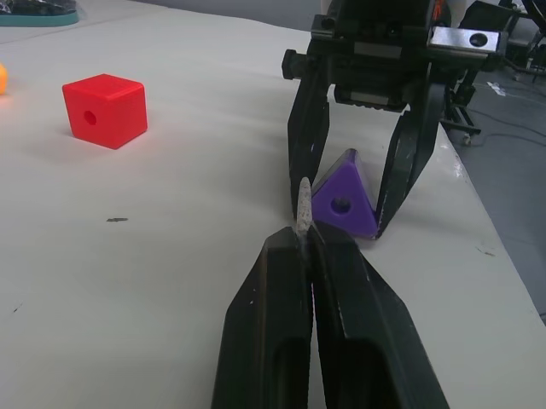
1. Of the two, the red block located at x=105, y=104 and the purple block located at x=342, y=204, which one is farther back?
red block
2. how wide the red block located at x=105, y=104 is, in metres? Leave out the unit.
0.040
